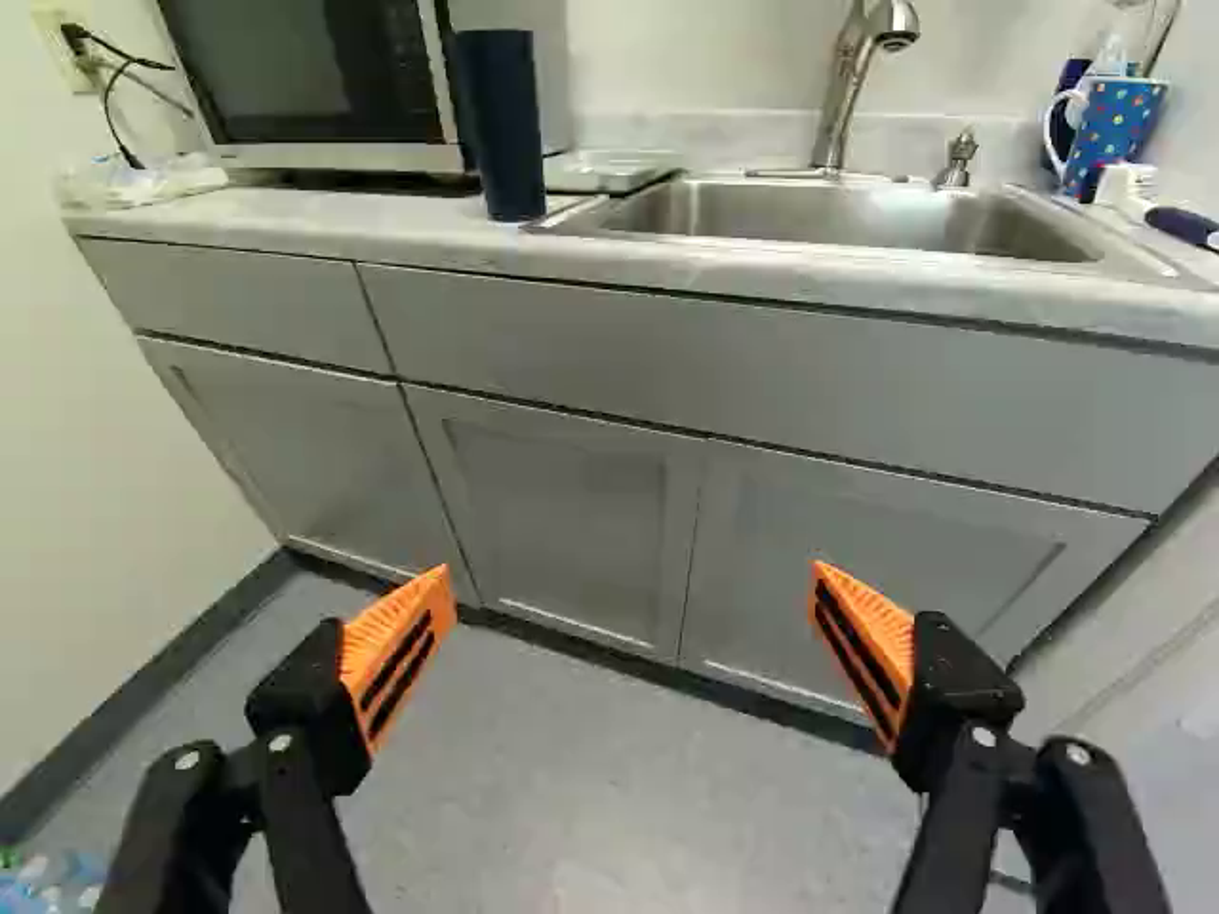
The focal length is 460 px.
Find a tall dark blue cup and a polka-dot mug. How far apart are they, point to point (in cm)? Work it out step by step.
Tall dark blue cup: at (503, 122), depth ≈ 47.8 cm
Polka-dot mug: at (1111, 132), depth ≈ 57.6 cm
Difference across the image ≈ 78.5 cm
Depth difference = 57.6 − 47.8 = 9.8 cm
Straight-line distance = √(difference across the image² + depth difference²) = √(78.5² + 9.8²) = 79.1 cm
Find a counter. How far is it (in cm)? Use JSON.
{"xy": [288, 225], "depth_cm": 56.6}
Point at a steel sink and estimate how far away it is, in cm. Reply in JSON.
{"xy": [1067, 233], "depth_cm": 49.4}
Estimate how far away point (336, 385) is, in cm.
70.2
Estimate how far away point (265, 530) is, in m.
1.140
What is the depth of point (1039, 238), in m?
0.547
